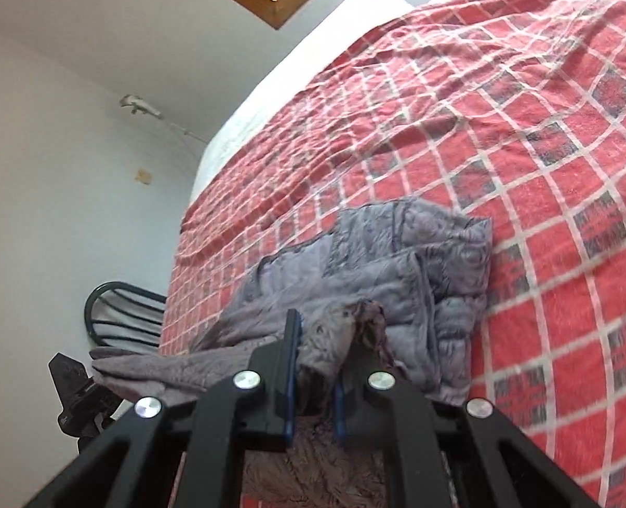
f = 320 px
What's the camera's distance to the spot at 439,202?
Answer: about 303 mm
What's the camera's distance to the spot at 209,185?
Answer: about 969 mm
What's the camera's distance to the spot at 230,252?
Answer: about 646 mm
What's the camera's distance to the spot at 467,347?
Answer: about 208 mm
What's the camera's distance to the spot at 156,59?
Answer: about 1463 mm
